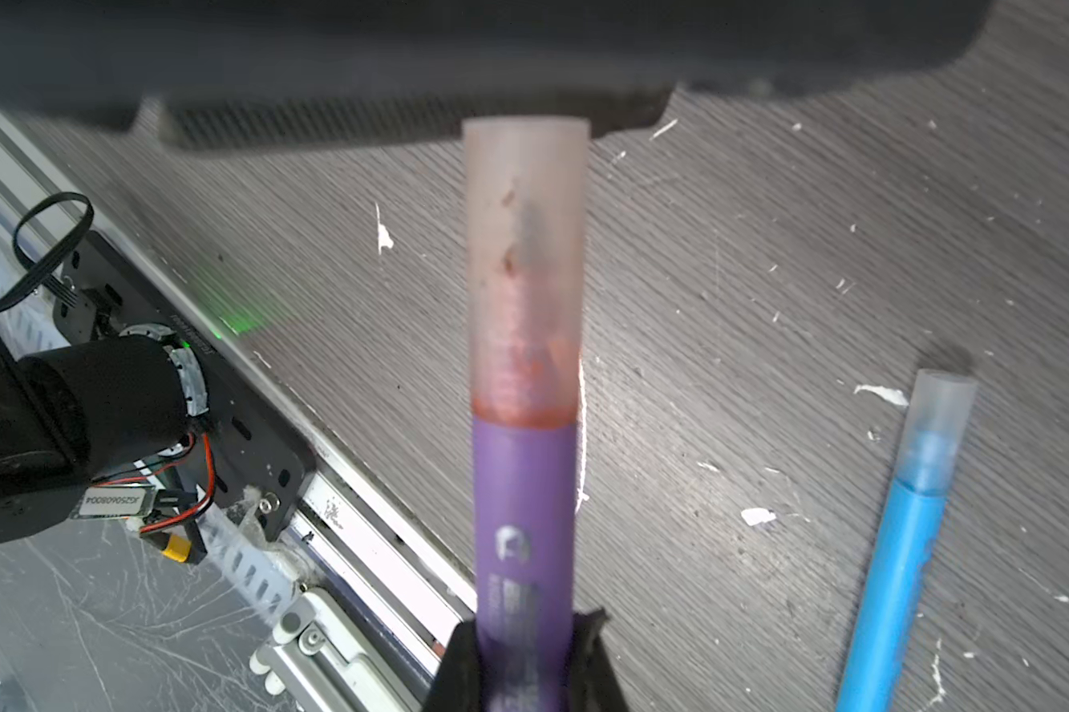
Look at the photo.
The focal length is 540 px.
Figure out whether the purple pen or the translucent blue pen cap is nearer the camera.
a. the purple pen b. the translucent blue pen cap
a

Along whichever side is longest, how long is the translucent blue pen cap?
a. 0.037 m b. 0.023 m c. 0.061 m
a

